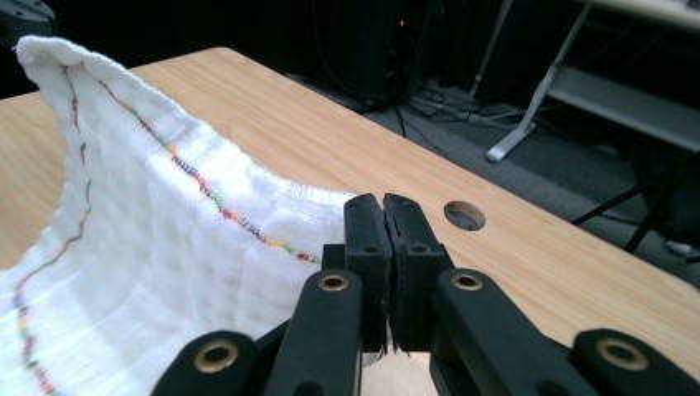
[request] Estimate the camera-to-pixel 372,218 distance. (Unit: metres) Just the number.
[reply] 0.10
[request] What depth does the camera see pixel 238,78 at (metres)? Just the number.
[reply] 0.59
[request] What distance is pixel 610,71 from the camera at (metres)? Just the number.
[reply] 1.66
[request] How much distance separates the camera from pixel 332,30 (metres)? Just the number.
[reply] 1.67
